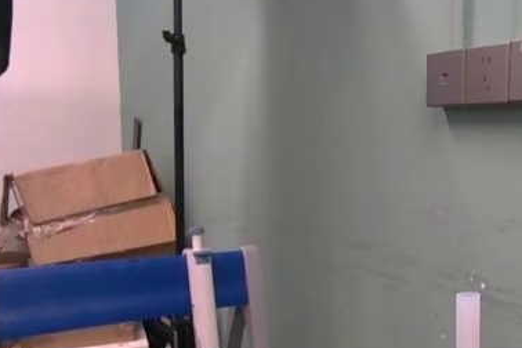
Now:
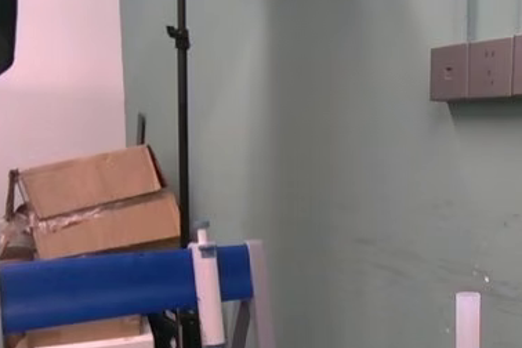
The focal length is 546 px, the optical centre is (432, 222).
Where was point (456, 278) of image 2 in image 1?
[452, 284]
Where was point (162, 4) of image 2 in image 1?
[158, 10]
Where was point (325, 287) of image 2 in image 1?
[321, 293]
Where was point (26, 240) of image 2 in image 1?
[21, 246]
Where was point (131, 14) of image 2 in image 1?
[128, 19]
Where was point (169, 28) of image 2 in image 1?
[165, 33]
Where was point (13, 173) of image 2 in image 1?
[7, 177]
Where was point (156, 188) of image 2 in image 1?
[152, 193]
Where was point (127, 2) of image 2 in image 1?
[124, 6]
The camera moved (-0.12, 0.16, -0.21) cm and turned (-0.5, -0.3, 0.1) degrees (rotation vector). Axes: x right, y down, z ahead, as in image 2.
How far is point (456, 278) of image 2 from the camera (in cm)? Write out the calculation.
Same point in image 1: (452, 284)
Lens distortion: small
Without the rotation = (452, 284) rotated by (0.5, 0.3, -0.1) degrees = (455, 279)
Disparity in x = 455 − 456 = -1 px, too small to triangulate
Depth by eye ≈ 93.7 cm
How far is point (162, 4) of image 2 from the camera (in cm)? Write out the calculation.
Same point in image 1: (158, 10)
Lens distortion: small
Without the rotation = (158, 10) rotated by (0.5, 0.3, -0.1) degrees = (160, 6)
Disparity in x = 160 − 162 = -2 px, too small to triangulate
Depth by eye ≈ 192.9 cm
